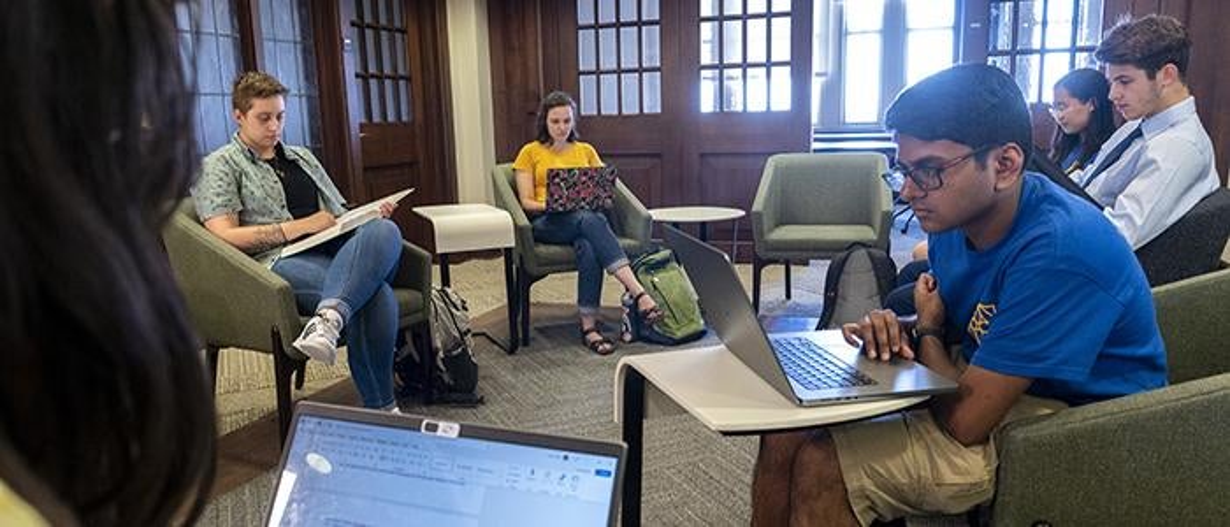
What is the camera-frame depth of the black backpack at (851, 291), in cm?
289.3
